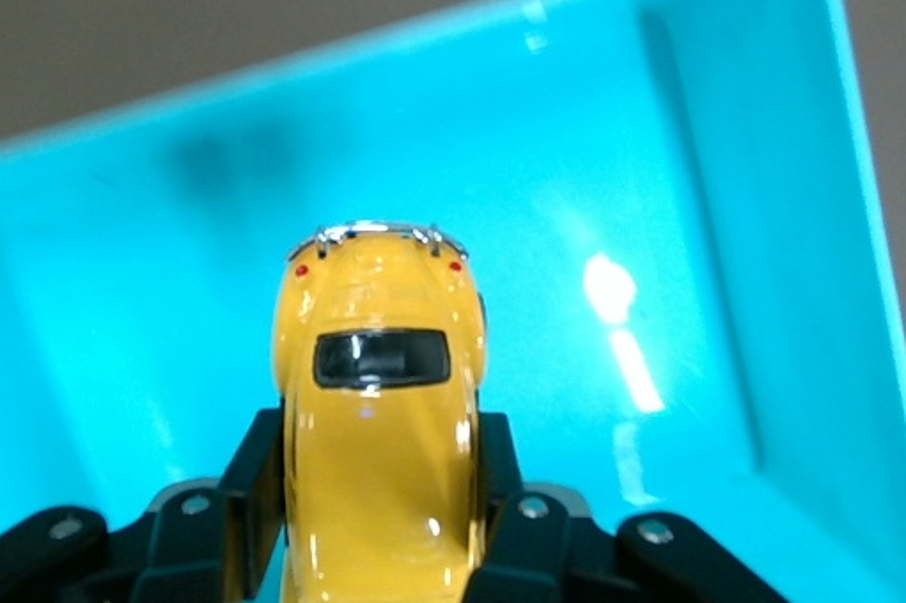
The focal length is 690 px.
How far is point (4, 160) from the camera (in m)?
0.194
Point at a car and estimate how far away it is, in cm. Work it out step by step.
Location: (382, 314)
Opposite edges: (284, 422), (477, 422)
Span in the image = 477 - 284 = 193 px
True span: about 3.9 cm
Distance = focal length * true span / span in the image = 690 * 3.9 / 193 = 13.9 cm
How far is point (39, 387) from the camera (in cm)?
28.8
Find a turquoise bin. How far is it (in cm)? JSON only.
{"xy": [633, 132], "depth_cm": 29.0}
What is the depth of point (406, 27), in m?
0.281
